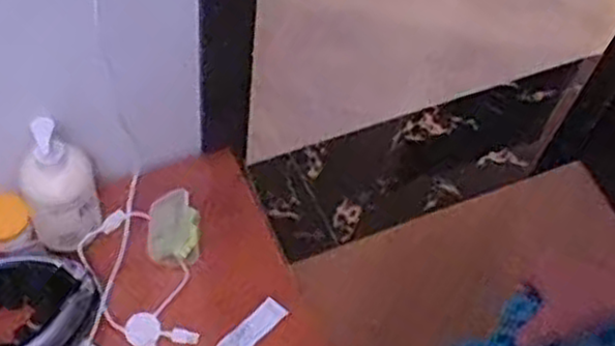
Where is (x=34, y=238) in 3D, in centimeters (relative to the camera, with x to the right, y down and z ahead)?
(-30.5, 7.4, 86.8)

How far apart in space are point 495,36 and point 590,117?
1.040ft

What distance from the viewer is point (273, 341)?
853 mm

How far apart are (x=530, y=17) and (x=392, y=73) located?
11.64 inches

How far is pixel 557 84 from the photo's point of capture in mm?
1506

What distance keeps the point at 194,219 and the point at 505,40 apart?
933 mm

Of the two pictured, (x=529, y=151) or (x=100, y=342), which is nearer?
(x=100, y=342)

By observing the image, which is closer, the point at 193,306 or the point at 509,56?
the point at 193,306

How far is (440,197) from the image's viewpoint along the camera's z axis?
57.25 inches

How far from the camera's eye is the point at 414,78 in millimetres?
1609

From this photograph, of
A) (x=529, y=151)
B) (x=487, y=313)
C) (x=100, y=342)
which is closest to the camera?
(x=100, y=342)

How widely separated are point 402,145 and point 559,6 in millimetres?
454

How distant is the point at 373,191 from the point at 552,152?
0.320m

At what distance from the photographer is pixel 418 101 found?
5.306 ft

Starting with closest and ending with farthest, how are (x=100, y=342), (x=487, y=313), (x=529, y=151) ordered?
(x=100, y=342)
(x=487, y=313)
(x=529, y=151)

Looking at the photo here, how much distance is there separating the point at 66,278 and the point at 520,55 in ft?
3.597

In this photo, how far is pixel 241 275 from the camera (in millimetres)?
883

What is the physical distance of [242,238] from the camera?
0.911 m

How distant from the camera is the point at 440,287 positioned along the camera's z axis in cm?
128.5

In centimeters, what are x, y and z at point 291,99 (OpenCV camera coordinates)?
(-3.4, -15.0, 160.7)

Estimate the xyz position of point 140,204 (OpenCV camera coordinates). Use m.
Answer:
(-0.191, 0.036, 0.890)

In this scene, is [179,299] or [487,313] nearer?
[179,299]

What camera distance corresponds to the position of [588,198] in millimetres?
1371
